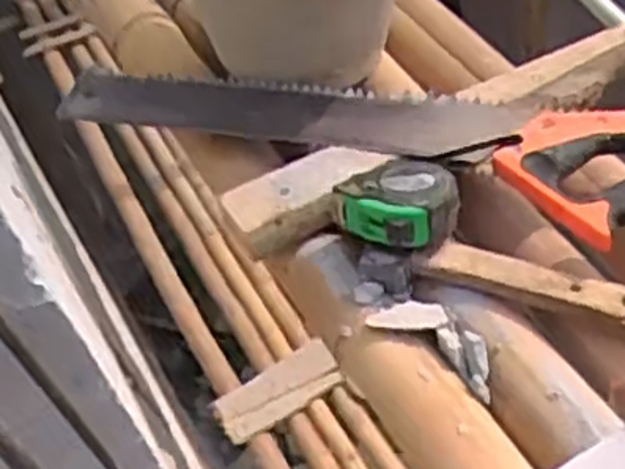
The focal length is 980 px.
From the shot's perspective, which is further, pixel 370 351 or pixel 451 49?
pixel 451 49

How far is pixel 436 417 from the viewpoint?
0.682 meters

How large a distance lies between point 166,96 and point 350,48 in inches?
8.28

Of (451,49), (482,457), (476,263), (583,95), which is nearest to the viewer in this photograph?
(482,457)

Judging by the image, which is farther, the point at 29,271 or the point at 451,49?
the point at 451,49

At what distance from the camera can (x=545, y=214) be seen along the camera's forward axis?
0.742m

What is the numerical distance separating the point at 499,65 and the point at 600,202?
23.3 centimetres

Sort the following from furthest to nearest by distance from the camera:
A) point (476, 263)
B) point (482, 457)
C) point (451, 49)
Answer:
point (451, 49) > point (476, 263) > point (482, 457)

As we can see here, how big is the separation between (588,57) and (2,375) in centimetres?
53.4

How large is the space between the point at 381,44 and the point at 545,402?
0.439 m

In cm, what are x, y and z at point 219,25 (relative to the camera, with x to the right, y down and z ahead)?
(-8.5, -19.7, 94.9)

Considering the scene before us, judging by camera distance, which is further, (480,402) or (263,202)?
(263,202)

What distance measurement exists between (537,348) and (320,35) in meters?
0.405

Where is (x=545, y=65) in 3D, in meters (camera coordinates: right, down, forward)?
(0.197, -0.144, 0.818)

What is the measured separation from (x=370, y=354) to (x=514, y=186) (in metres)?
0.174

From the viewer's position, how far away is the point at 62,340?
0.559 meters

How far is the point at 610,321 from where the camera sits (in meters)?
0.676

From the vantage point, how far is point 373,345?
27.93 inches

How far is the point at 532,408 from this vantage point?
664mm

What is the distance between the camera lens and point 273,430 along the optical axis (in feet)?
8.104

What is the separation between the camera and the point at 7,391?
58.8 cm

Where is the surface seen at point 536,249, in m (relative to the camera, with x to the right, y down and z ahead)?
(0.174, 0.011, 0.748)

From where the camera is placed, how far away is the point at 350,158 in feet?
2.587
